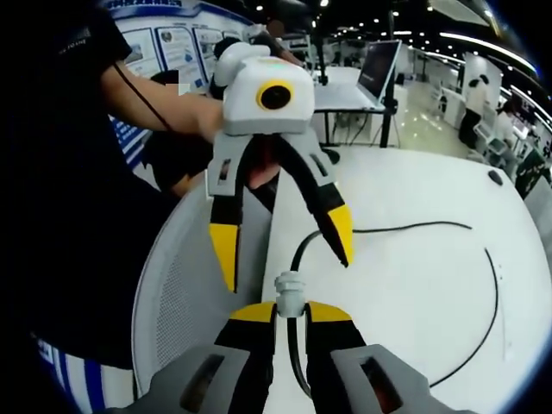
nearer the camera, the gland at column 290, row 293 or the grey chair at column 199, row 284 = gland
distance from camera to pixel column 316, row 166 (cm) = 14.7
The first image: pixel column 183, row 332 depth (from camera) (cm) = 19.1
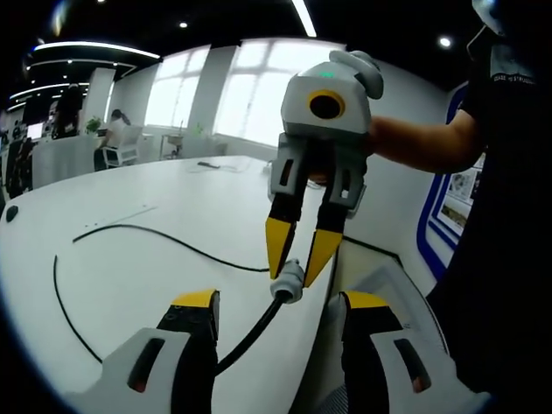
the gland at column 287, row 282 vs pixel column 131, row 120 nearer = gland at column 287, row 282
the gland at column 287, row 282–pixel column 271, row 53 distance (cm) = 324.5
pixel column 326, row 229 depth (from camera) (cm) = 14.2
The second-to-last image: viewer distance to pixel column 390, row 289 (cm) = 26.5
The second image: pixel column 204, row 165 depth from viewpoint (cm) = 125.0
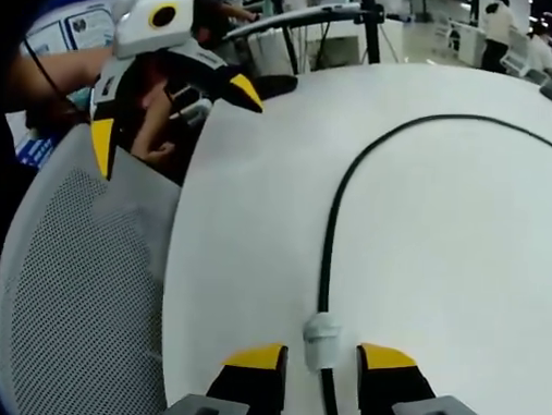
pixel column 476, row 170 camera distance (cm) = 16.5
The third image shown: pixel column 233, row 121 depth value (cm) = 34.9
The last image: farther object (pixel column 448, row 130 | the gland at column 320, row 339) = pixel column 448, row 130
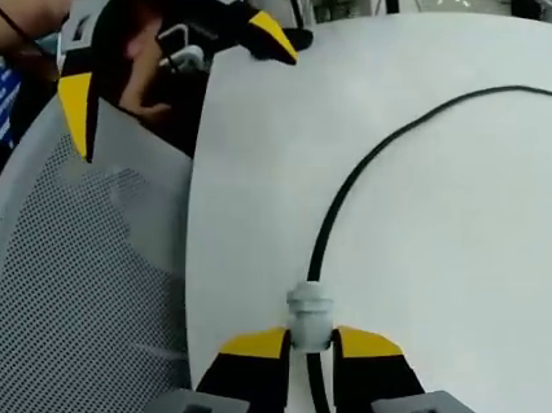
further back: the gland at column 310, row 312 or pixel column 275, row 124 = pixel column 275, row 124
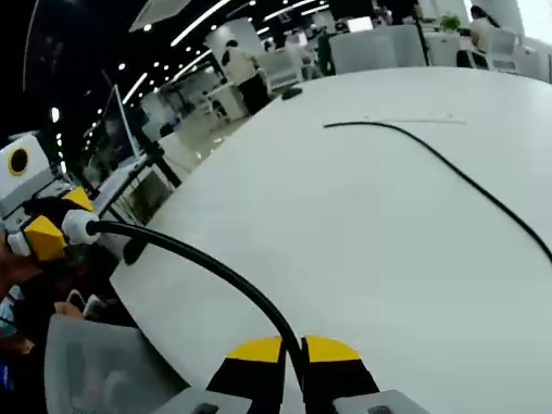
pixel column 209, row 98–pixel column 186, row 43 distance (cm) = 242.2
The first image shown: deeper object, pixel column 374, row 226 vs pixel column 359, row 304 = pixel column 374, row 226
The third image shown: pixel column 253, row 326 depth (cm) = 14.0
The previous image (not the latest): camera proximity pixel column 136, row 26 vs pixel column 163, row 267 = pixel column 136, row 26
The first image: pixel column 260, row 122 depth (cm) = 13.1
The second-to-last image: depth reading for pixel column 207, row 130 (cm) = 31.5
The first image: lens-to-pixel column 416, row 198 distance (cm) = 38.2
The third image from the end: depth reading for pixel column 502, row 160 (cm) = 16.3
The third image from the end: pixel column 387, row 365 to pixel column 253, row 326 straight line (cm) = 9.5
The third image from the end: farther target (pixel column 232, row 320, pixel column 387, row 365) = pixel column 232, row 320
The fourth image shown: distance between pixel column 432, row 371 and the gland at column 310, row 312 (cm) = 10.4
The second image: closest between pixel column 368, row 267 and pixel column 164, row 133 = pixel column 368, row 267
